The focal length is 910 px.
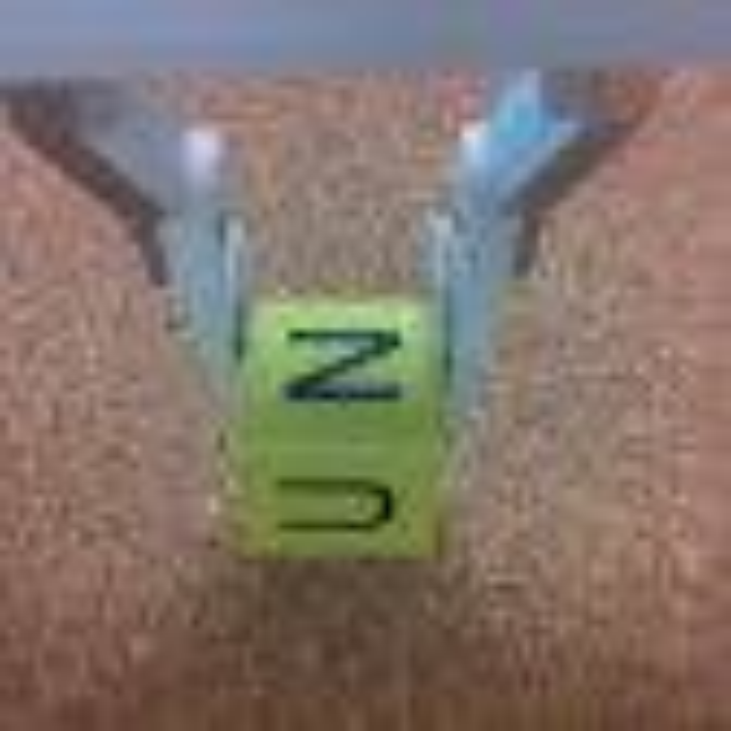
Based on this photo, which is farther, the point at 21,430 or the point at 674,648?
the point at 21,430

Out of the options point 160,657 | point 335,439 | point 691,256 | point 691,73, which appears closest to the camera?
point 335,439

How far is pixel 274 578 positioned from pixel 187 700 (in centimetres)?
3.1

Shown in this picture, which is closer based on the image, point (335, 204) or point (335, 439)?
point (335, 439)

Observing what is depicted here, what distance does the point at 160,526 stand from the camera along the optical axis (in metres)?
0.214

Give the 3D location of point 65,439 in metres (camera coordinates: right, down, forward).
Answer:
(-0.077, 0.018, 0.230)

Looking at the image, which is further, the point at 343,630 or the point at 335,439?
the point at 343,630

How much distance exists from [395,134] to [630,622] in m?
0.183

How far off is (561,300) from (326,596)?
0.368 feet

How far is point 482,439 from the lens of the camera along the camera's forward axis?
0.757ft

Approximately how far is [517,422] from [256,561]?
0.075 metres

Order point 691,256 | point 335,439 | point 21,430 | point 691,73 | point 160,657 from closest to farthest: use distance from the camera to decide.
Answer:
1. point 335,439
2. point 160,657
3. point 21,430
4. point 691,256
5. point 691,73

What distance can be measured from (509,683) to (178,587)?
0.074 metres

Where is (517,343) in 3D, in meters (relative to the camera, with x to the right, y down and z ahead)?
(0.039, -0.006, 0.252)

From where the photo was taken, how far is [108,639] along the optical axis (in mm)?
196

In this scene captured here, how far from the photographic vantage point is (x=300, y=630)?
19.8 centimetres

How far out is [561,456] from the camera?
22.8 centimetres

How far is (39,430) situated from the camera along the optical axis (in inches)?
9.11

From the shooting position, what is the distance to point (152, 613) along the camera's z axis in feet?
0.657

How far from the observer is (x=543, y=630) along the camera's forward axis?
0.198 m

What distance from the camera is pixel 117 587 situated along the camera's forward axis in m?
0.204

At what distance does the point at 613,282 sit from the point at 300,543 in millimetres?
128

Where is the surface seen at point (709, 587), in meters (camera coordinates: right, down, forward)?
(0.074, 0.049, 0.205)
